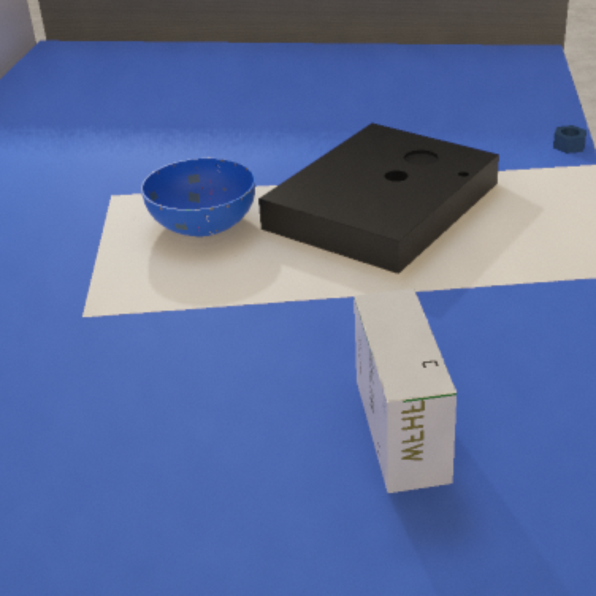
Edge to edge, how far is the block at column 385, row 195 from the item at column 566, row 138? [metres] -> 0.106 m
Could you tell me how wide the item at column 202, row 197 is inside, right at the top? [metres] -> 0.100 m
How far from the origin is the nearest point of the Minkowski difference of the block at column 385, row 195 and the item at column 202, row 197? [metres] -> 0.005 m
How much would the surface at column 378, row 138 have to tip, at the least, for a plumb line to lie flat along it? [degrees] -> 90°
